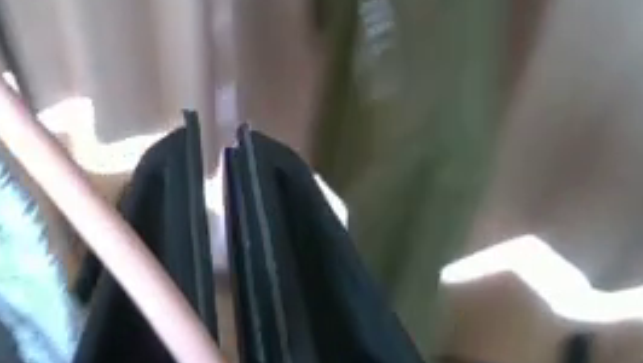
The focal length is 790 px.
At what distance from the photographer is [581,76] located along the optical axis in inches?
34.74

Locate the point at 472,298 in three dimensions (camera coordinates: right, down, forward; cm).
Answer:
(21.0, 16.9, 120.0)

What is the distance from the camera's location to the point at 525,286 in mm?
1210

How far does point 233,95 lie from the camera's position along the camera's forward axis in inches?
44.14

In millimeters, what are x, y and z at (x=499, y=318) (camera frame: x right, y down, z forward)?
(243, 194, 1184)

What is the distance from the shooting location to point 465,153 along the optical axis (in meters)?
0.370

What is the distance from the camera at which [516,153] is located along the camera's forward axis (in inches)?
39.98

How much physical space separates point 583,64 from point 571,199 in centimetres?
26.2

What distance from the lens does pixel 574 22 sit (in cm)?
81.7

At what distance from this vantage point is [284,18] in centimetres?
96.7

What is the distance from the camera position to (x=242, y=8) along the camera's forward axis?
0.968 m

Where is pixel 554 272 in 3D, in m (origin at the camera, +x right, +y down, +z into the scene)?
(0.327, 0.131, 1.222)

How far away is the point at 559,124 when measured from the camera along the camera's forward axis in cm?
95.6

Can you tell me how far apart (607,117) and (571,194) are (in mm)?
162
